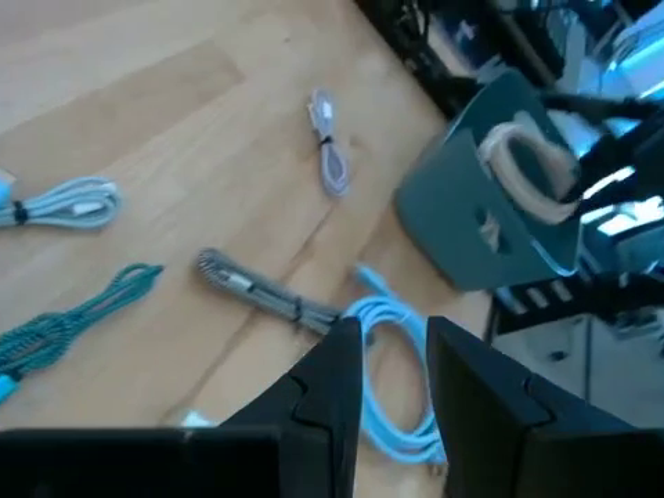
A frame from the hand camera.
- Determine whether pixel (152, 367) is located at a distance greater than 70 cm from the camera. (Y/N)
- N
- please estimate depth for pixel (541, 313)
Measure in cm.
- ~75 cm
- Pixel (161, 354) — depth in cm?
- ~28 cm
- Can you see whether pixel (421, 394) or pixel (58, 264) is farther from the camera?
- Pixel (421, 394)
- At what distance from the camera does pixel (238, 143) appear in cm?
- ~39 cm
- Report the depth value at pixel (327, 317). Measure in cm.
- ~37 cm
